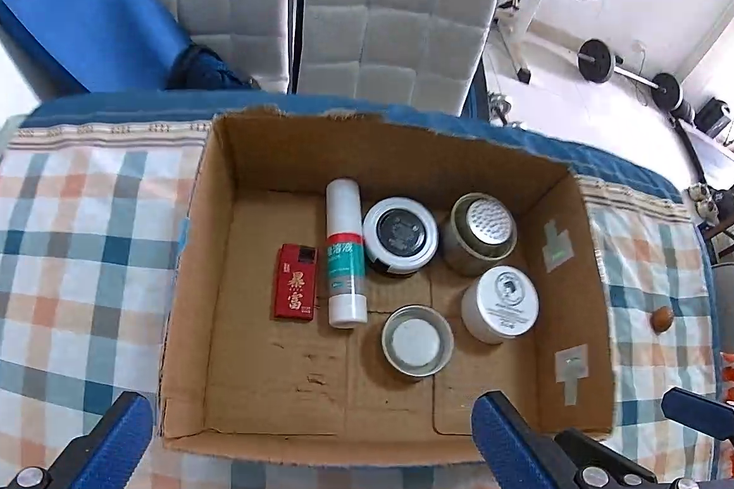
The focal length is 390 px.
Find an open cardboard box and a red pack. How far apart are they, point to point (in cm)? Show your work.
Open cardboard box: pixel (195, 243), depth ≈ 26.6 cm
Red pack: pixel (294, 282), depth ≈ 34.2 cm
Difference across the image ≈ 7.4 cm
Depth difference = 34.2 - 26.6 = 7.6 cm
Distance = √(difference across the image² + depth difference²) = √(7.4² + 7.6²) = 10.6 cm
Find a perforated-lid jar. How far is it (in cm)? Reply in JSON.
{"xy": [483, 224], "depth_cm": 32.2}
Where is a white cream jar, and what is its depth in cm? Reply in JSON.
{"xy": [502, 303], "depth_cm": 31.7}
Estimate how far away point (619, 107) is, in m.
1.604
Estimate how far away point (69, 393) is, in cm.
30.2
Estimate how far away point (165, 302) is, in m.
0.343
